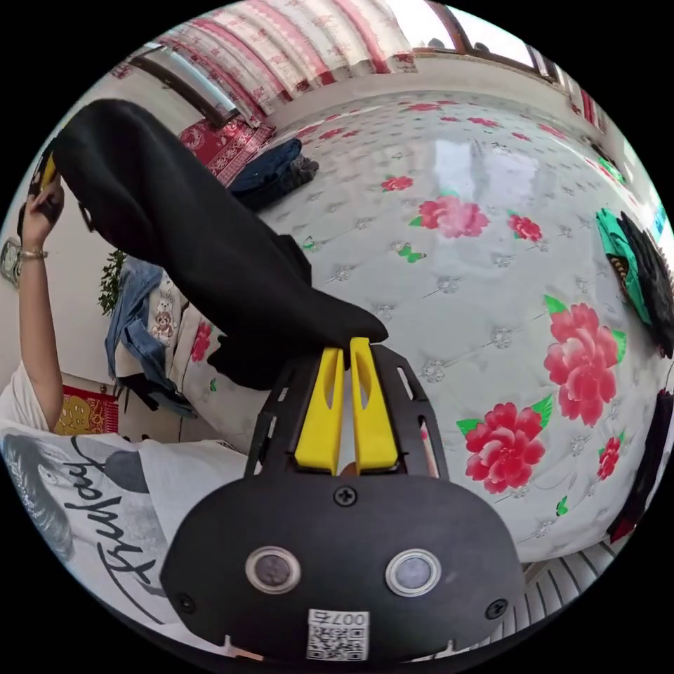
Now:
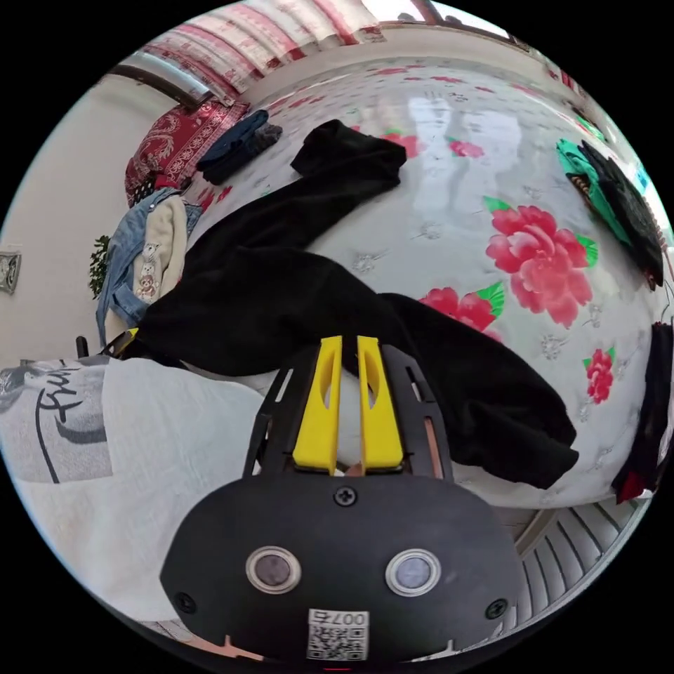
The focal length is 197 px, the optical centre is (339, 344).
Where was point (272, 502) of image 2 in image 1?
on the gripper
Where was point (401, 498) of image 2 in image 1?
on the gripper
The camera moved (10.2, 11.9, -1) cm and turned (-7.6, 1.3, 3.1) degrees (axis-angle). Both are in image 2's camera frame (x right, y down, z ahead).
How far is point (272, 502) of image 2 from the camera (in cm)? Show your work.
Same point in image 1: it moves with the camera, so can't triangulate
Estimated depth ≈ 4.2 cm
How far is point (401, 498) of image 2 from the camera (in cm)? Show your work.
Same point in image 1: it moves with the camera, so can't triangulate
Estimated depth ≈ 4.3 cm
